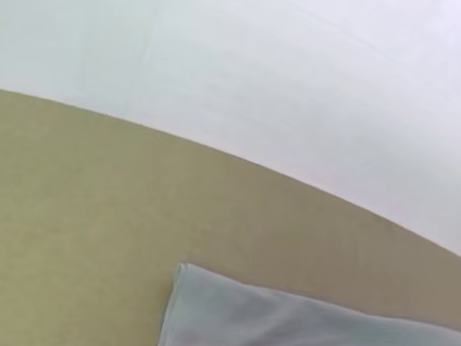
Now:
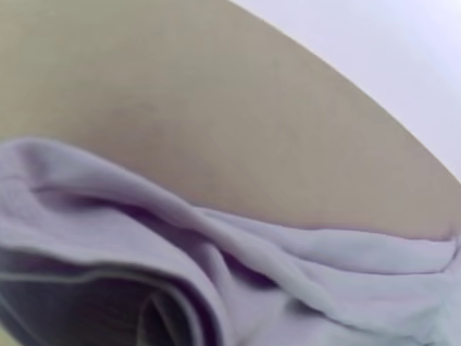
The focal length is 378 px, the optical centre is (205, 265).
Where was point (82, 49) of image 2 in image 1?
[13, 191]
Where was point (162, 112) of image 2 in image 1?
[67, 234]
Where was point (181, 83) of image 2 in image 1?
[89, 209]
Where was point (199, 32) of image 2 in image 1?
[118, 164]
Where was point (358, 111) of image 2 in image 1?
[300, 207]
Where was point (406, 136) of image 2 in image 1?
[373, 222]
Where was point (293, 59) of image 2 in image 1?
[219, 172]
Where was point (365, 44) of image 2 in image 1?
[297, 139]
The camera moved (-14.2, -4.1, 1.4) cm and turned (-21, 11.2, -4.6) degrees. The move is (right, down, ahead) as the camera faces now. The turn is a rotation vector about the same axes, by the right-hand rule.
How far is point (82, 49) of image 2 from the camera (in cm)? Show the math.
Match in image 1: (13, 191)
Lens distortion: too large to triangulate
Estimated depth ≈ 21.8 cm
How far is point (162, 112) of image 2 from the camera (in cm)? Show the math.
Match in image 1: (67, 234)
Lens distortion: too large to triangulate
Estimated depth ≈ 24.3 cm
